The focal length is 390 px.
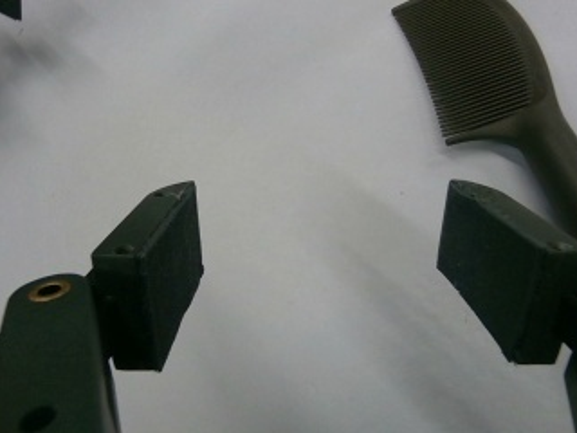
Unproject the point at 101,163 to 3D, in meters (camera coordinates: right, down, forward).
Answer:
(-0.115, -0.033, 0.242)

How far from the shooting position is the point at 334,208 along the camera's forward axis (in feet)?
0.586

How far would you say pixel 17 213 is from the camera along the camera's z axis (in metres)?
0.246

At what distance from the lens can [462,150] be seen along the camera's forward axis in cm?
17.2

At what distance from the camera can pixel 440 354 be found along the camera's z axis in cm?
13.8

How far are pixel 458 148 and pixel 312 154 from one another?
6.8 cm

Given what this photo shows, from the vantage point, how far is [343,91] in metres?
0.209

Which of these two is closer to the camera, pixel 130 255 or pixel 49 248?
pixel 130 255

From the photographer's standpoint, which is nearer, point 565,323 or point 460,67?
point 565,323

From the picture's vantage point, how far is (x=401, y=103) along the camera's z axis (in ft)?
0.634

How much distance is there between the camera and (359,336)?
15.0 cm

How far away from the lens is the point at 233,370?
0.522 ft

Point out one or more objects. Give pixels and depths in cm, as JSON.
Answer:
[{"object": "comb", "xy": [489, 76], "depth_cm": 17.8}]

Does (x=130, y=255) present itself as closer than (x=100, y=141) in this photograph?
Yes

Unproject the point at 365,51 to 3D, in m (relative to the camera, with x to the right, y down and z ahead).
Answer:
(0.043, -0.092, 0.216)

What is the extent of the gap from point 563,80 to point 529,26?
38 millimetres

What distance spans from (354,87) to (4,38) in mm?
351

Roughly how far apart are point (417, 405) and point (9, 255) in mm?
234
